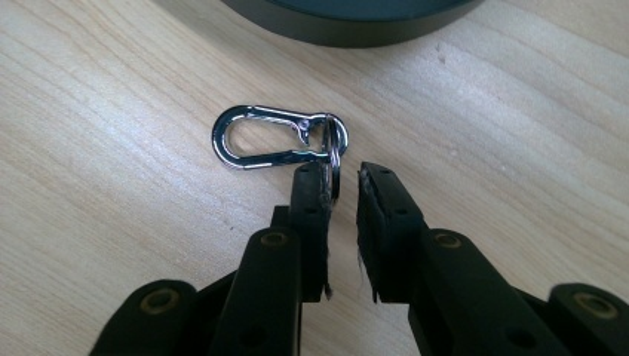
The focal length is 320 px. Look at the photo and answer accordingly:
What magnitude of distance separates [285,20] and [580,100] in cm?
11.3

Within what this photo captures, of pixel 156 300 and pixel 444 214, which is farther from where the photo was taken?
pixel 444 214

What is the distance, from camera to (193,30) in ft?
0.378

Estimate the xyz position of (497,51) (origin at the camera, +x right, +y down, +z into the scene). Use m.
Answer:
(0.067, -0.046, 0.117)

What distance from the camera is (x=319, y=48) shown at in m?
0.116

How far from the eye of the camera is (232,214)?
0.406 ft

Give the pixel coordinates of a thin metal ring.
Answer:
(334, 152)

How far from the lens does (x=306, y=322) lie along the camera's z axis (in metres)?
0.129

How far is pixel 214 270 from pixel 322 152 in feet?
0.207

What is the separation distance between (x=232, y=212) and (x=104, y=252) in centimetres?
5.3

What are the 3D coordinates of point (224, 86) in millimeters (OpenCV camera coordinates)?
(-33, -33, 118)

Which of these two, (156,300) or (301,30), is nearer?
(156,300)

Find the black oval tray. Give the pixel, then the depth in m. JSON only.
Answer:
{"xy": [349, 25], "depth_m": 0.091}

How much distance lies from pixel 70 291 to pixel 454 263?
0.142 meters

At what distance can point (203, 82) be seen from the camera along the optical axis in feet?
0.385

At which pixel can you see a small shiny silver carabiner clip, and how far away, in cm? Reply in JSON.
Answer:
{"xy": [258, 137], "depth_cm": 12.0}

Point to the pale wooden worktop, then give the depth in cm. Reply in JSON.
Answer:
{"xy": [112, 223], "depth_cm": 12.4}

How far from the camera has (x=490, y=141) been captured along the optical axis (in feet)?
0.398

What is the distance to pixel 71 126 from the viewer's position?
0.119 m

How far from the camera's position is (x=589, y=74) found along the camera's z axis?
119 mm

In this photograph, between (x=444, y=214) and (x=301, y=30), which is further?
(x=444, y=214)
